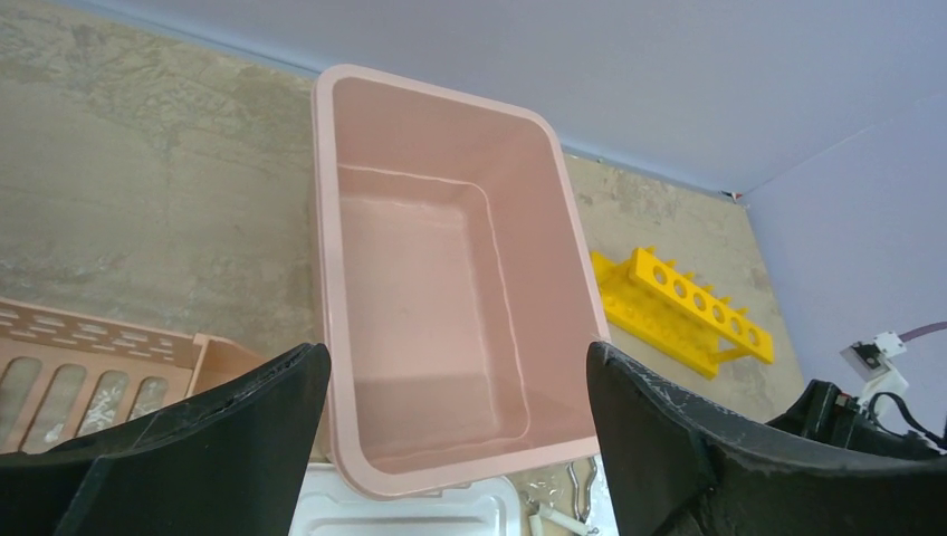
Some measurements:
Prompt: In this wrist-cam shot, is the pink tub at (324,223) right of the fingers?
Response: nope

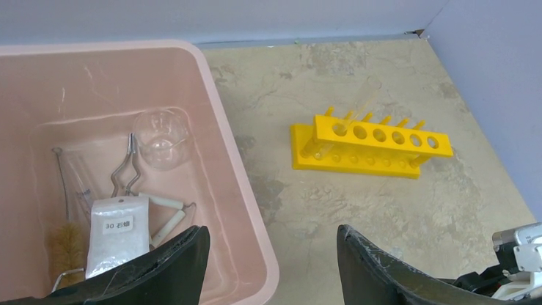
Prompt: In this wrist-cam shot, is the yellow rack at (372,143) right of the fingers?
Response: yep

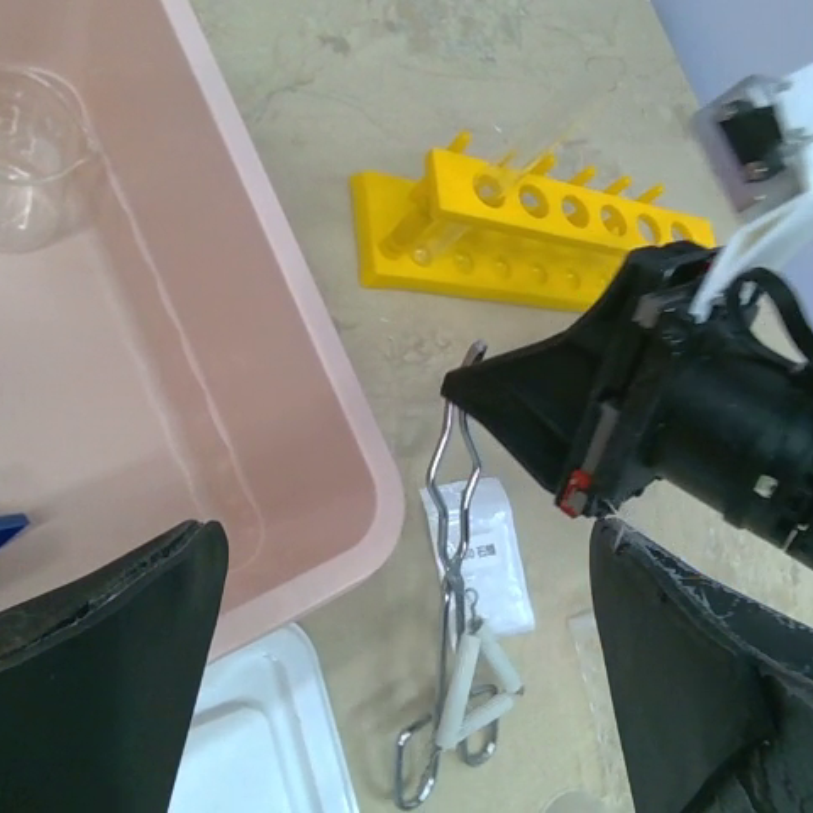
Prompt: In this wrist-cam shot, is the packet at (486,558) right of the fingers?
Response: yep

